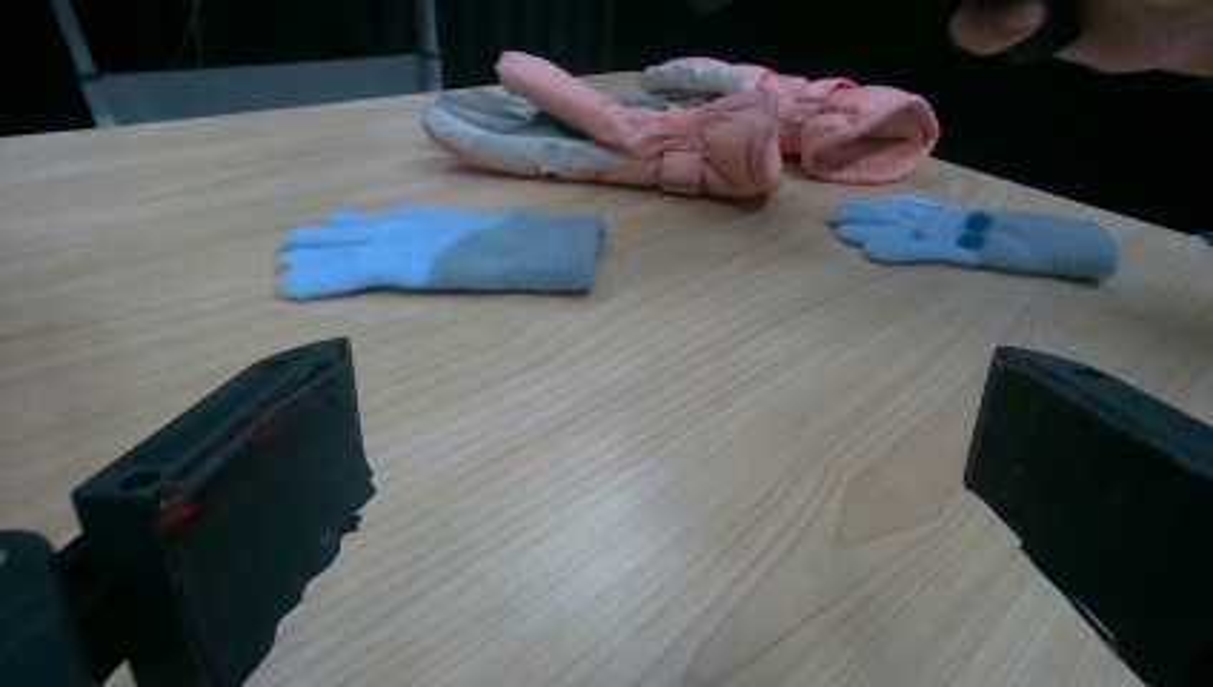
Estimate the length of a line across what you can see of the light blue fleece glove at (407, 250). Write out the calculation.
Actual size ≈ 13.4 cm
Opposite edges: (280, 255), (598, 245)
Size in pixels = √((598 − 280)² + (255 − 245)²) = 318 px
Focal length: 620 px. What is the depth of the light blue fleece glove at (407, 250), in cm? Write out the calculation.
Depth = focal length × actual size ÷ size in pixels = 620 × 13.4 ÷ 318 = 26.1 cm
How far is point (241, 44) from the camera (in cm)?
152.2
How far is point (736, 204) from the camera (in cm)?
35.6
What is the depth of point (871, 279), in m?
0.290
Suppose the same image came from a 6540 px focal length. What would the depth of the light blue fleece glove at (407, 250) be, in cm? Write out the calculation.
Depth = focal length × actual size ÷ size in pixels = 6540 × 13.4 ÷ 318 = 275.6 cm
